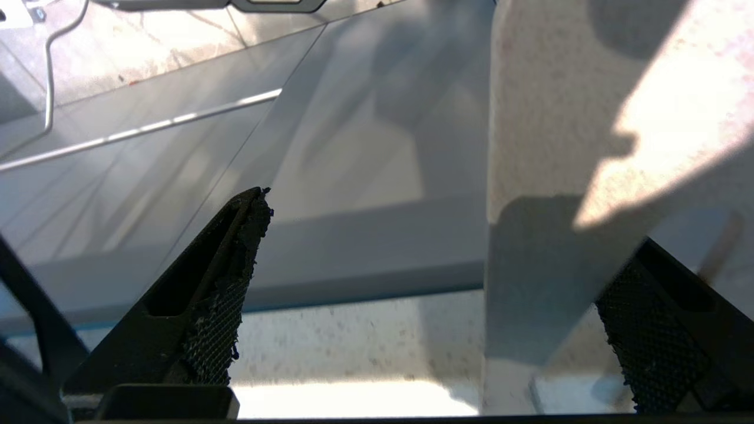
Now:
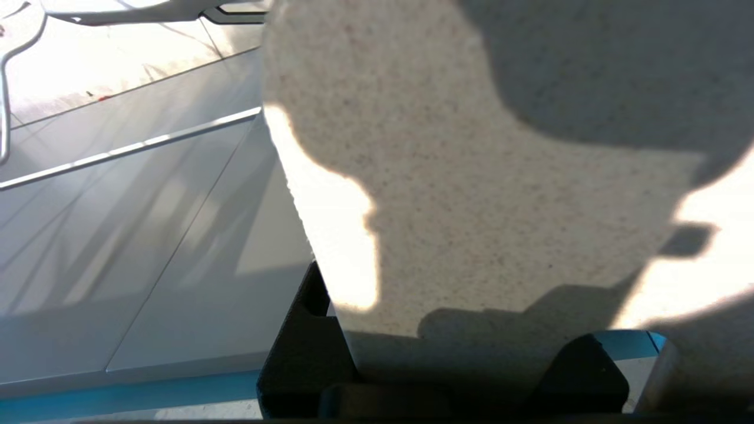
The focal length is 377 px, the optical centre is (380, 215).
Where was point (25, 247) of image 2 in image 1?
[65, 207]
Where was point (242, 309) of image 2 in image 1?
[258, 254]
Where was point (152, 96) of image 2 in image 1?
[179, 81]
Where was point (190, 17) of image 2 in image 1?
[219, 6]
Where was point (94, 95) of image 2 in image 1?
[125, 80]
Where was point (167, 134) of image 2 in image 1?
[194, 113]
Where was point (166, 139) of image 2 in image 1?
[192, 117]
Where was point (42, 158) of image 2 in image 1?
[74, 135]
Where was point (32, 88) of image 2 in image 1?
[69, 72]
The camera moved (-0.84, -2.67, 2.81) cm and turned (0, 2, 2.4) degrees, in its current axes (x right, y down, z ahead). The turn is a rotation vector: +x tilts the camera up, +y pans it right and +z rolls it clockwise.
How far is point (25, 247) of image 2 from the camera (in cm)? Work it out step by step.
In image 1: (65, 207)
Lens distortion: too large to triangulate
Depth ≈ 37.8 cm
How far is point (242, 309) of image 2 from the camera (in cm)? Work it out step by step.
In image 1: (258, 254)
Lens distortion: small
With the camera's turn undone = (258, 254) rotated by (0, -2, -2.4) degrees = (245, 260)
Shift in y = 260 - 309 = -49 px
Pixels from centre = 260 - 215 = 45 px
Depth = (focal length · move down - pixels from centre · move ahead) / shift = (377 · (-2.67) - 45 · 2.81) / (-49) = (-1006.59 - 126.45) / (-49) = -1133.04 / (-49) = 23.1 cm
